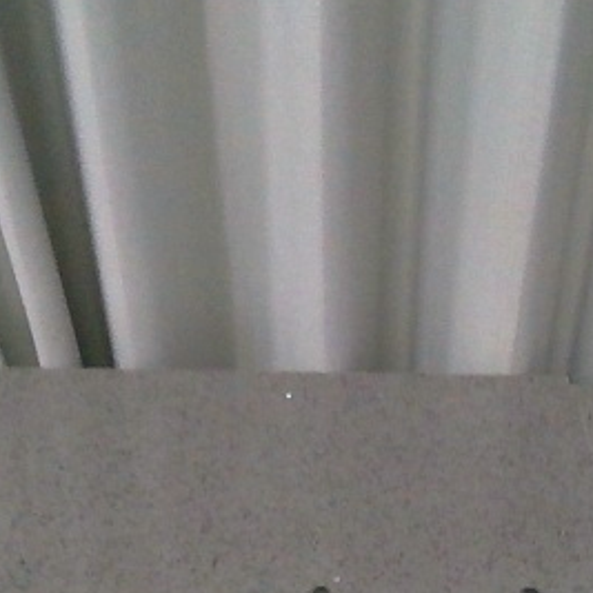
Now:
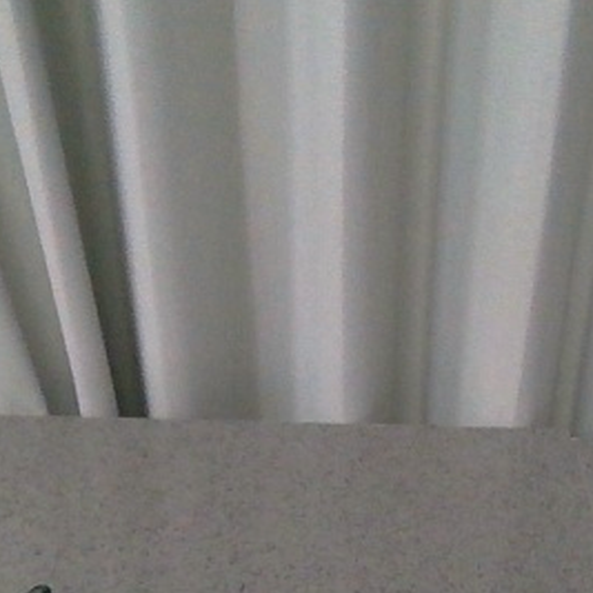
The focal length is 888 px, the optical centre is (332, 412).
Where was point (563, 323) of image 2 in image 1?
[562, 260]
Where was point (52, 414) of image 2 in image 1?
[8, 365]
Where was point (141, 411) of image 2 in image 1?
[105, 358]
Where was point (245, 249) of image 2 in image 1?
[214, 182]
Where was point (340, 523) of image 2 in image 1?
[322, 484]
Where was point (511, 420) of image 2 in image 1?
[507, 366]
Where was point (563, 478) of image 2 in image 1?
[562, 431]
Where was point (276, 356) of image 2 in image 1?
[251, 300]
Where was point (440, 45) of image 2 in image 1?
out of view
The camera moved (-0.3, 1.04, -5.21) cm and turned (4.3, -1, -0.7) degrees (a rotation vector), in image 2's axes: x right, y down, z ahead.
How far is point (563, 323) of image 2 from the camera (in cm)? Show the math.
Same point in image 1: (562, 260)
Lens distortion: small
Corrected for the turn = (562, 260) rotated by (-4.3, 1, 0.7) degrees = (578, 330)
Parallax in x = 578 - 563 = 15 px
Pixels from centre = 578 - 332 = 246 px
Depth = (focal length * move right - pixels from centre * move ahead) / parallax = (888 * (-0.3) - 246 * (-5.21)) / 15 = (-266.4 - (-1281.66)) / 15 = 1015.26 / 15 = 67.7 cm
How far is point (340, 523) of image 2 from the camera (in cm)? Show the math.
Same point in image 1: (322, 484)
Lens distortion: small
Corrected for the turn = (322, 484) rotated by (-4.3, 1, 0.7) degrees = (336, 552)
Parallax in y = 552 - 523 = 29 px
Pixels from centre = 552 - 412 = 140 px
Depth = (focal length * move down - pixels from centre * move ahead) / parallax = (888 * 1.04 - 140 * (-5.21)) / 29 = (923.52 - (-729.4)) / 29 = 1652.92 / 29 = 57.0 cm
